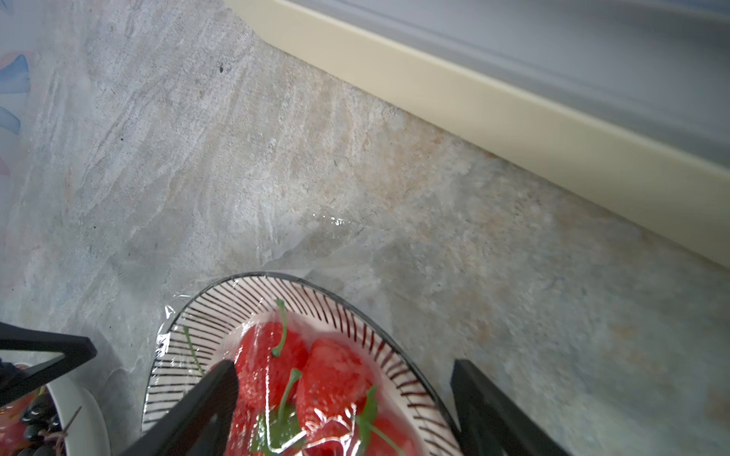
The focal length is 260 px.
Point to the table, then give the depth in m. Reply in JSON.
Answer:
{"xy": [335, 220], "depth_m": 0.162}

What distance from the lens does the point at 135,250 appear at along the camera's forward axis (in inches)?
9.60

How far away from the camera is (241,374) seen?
13.8 cm

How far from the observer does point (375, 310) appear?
14.9 centimetres

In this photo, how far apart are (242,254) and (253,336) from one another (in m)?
0.064

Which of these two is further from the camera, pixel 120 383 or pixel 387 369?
pixel 120 383

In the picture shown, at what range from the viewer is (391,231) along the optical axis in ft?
0.483

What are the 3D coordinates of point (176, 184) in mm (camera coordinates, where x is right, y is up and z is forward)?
(-151, 36, 223)

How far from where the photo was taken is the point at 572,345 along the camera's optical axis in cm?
11.3

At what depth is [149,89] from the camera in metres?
0.246

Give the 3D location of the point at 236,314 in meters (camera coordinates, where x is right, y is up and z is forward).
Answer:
(-0.070, -0.050, 0.157)

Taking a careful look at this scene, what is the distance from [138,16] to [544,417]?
43.8 centimetres

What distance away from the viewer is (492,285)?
4.97 inches

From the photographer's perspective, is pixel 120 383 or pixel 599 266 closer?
pixel 599 266

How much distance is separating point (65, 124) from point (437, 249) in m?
0.457

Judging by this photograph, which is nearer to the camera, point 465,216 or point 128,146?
point 465,216

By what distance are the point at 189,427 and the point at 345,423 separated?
69mm

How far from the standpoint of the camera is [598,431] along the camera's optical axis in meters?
0.109
